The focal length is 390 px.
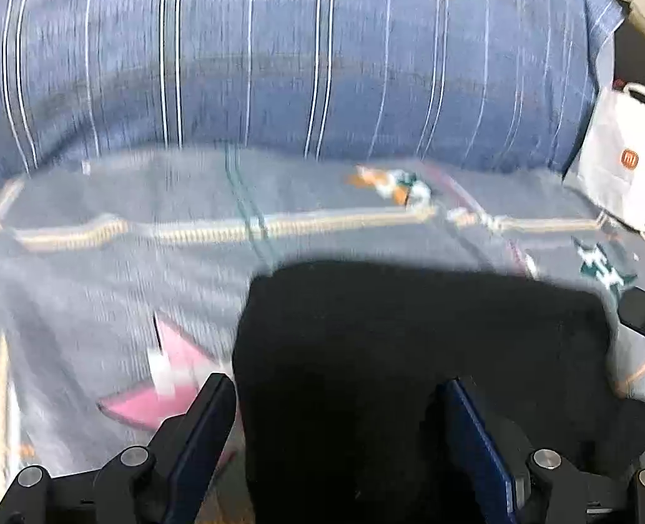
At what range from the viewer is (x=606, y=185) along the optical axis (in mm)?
536

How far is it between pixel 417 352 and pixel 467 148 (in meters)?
0.448

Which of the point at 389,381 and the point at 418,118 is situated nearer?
the point at 389,381

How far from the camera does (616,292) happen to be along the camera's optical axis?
34.0cm

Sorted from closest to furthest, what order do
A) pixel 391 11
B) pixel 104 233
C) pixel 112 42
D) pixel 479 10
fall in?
pixel 104 233 < pixel 112 42 < pixel 391 11 < pixel 479 10

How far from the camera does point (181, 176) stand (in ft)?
1.020

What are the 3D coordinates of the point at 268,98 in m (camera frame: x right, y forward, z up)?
(-0.057, 0.371, 0.169)

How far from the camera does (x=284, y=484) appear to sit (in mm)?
115

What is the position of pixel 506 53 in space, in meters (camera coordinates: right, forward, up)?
(0.258, 0.451, 0.306)

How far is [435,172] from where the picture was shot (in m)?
0.444

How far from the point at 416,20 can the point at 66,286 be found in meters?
0.443

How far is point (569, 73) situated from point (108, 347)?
74.5 cm

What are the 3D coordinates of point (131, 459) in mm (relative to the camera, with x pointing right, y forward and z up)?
(-43, 69, -42)

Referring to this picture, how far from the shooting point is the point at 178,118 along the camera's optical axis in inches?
13.57

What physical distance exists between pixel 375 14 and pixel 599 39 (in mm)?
481

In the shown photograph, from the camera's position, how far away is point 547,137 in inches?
21.99

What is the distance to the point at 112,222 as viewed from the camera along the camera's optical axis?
24.9 centimetres

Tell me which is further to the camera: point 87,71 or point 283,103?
point 283,103

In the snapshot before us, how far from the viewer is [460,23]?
16.04 inches

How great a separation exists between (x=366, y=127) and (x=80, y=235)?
332 mm

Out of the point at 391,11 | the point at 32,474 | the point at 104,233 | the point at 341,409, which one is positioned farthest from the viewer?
the point at 391,11

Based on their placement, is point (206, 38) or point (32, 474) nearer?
point (32, 474)

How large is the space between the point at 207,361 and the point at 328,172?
248 mm
